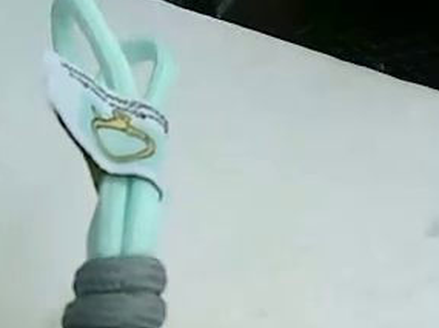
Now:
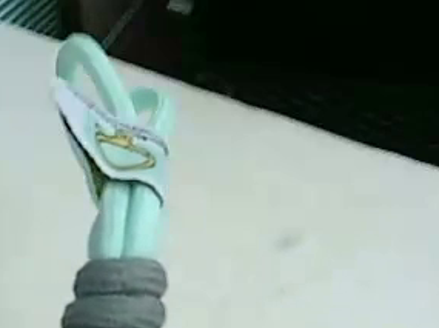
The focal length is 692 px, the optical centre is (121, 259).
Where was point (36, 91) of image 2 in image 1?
[219, 49]
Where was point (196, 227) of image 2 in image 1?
[382, 195]
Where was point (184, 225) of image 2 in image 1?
[369, 193]
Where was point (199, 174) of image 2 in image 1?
[387, 140]
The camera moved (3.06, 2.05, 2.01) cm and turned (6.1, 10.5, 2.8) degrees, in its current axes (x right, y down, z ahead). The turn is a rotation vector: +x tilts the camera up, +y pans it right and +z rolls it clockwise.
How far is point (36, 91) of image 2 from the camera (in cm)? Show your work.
Match in image 1: (219, 49)
Lens distortion: small
Without the rotation = (219, 49) rotated by (-6.1, -10.5, -2.8) degrees = (82, 127)
Parallax in x = 82 - 36 = 46 px
Pixels from centre = 82 - 121 = -39 px
Depth = (focal length * move right - pixels from centre * move ahead) / parallax = (692 * 3.06 - (-39) * 2.01) / 46 = (2117.52 - (-78.39)) / 46 = 2195.91 / 46 = 47.7 cm
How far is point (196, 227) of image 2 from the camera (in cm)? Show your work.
Match in image 1: (382, 195)
Lens distortion: small
Without the rotation = (382, 195) rotated by (-6.1, -10.5, -2.8) degrees = (243, 261)
Parallax in x = 243 - 196 = 47 px
Pixels from centre = 243 - 121 = 122 px
Depth = (focal length * move right - pixels from centre * move ahead) / parallax = (692 * 3.06 - 122 * 2.01) / 47 = (2117.52 - 245.22) / 47 = 1872.3 / 47 = 39.8 cm
